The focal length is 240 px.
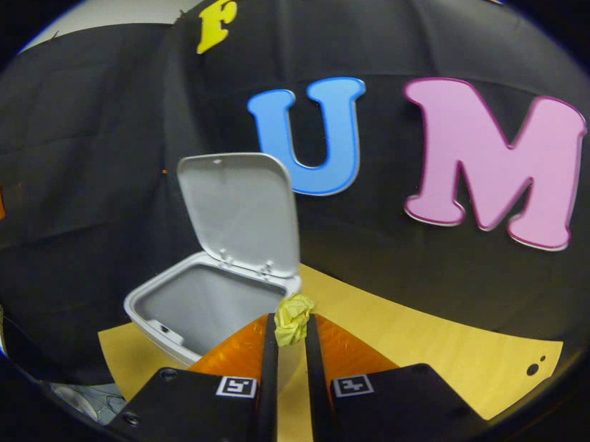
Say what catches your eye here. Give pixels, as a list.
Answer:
- yellow crumpled paper (292, 317)

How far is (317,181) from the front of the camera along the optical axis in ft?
1.763

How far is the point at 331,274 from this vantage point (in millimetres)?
714

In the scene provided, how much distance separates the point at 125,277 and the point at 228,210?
931 mm

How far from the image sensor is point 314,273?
782mm

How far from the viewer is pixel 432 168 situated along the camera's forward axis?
0.346 meters

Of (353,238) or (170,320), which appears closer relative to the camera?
(170,320)

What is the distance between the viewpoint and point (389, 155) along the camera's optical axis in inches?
15.57

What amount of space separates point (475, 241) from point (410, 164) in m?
0.214

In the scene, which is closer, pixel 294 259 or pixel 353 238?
pixel 294 259

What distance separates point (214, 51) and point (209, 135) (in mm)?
360

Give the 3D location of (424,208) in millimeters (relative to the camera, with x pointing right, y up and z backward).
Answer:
(251, 28, -395)

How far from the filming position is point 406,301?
540 millimetres

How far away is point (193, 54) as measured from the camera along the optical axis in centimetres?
59.1

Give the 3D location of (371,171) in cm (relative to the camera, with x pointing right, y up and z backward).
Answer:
(15.7, 11.3, -43.9)

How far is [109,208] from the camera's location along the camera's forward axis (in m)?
0.715

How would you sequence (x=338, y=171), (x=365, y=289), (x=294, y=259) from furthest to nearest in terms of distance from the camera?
(x=365, y=289) → (x=338, y=171) → (x=294, y=259)

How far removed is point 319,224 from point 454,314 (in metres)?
0.477
